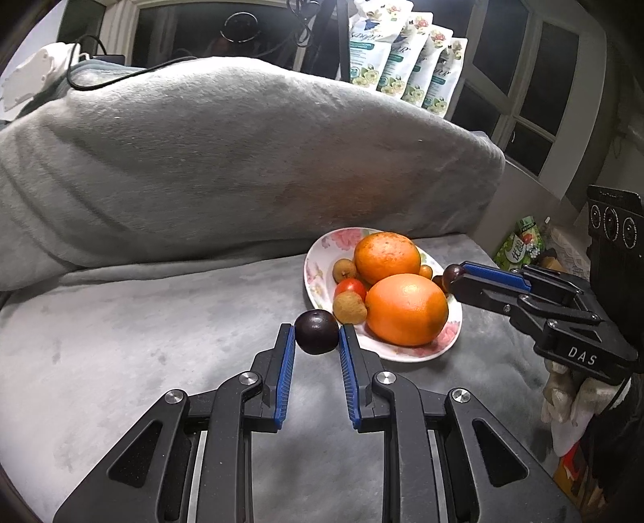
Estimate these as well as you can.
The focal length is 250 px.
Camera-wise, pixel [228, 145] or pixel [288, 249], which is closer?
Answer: pixel [228, 145]
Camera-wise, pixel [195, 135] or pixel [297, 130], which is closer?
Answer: pixel [195, 135]
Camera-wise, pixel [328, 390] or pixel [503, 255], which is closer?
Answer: pixel [328, 390]
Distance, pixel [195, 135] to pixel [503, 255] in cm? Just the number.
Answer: 85.4
